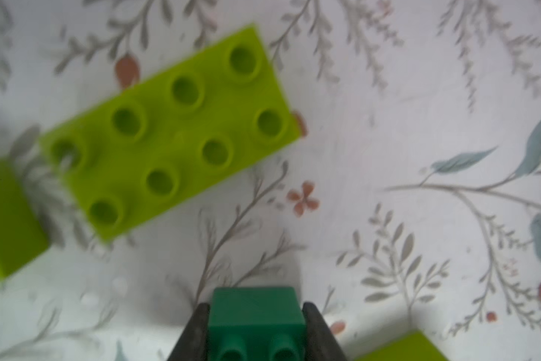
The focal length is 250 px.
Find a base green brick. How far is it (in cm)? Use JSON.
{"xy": [255, 326], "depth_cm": 7.3}
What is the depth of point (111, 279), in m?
0.09
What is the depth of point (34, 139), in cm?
7.6
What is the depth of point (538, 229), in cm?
10.1
